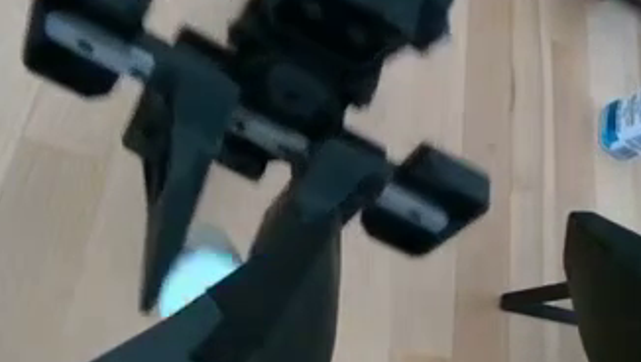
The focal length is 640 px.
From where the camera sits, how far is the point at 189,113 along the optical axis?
21.5 centimetres

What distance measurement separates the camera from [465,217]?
255 mm

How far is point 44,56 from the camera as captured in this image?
24.2 centimetres

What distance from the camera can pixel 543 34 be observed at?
559 mm

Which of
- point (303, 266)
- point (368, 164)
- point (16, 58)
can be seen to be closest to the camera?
point (303, 266)

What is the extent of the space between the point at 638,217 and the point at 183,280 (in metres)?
0.470

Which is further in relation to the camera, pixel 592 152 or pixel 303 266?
pixel 592 152

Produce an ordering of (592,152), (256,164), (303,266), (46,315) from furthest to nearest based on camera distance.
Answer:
(592,152), (46,315), (256,164), (303,266)

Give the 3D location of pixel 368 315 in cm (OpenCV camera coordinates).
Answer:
(3.1, 8.4, 40.9)

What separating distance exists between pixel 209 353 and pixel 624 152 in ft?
1.826

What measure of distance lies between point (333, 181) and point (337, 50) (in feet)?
0.161

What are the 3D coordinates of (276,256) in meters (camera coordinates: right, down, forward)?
(-0.006, 0.010, 0.087)

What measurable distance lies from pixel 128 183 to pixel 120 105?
0.156 ft

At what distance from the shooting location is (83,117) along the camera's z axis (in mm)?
372

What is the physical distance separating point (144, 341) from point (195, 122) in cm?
15.5

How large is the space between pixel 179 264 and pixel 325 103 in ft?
0.272

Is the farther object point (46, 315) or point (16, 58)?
point (16, 58)

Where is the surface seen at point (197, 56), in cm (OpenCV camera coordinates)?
(-4.2, -4.4, 22.3)

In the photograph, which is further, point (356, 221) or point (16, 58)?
point (356, 221)

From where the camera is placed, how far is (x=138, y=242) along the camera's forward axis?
1.197 ft

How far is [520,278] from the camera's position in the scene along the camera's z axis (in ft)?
1.532

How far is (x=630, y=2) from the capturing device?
0.613m

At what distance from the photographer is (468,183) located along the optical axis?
0.246 metres
